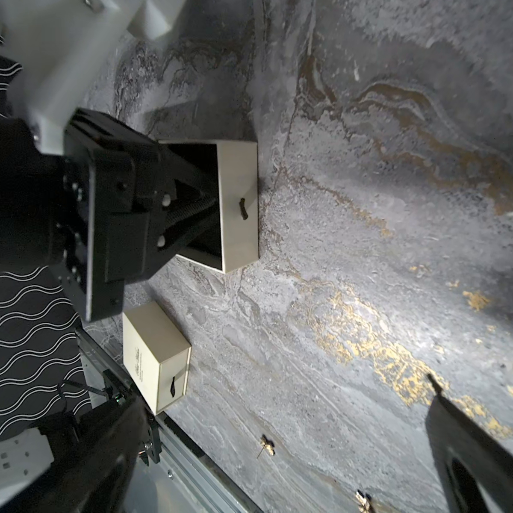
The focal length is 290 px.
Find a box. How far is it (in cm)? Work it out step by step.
Pixel: (157, 348)
Edges: (130, 309), (181, 396)
Size in the image = √((181 - 130)² + (396 - 309)²) = 101 px
Physical size ≈ 10.7 cm
Distance = focal length × physical size / size in the image = 290 × 10.7 / 101 = 30.7 cm
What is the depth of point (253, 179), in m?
0.185
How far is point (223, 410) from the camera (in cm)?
28.2
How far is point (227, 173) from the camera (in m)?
0.170
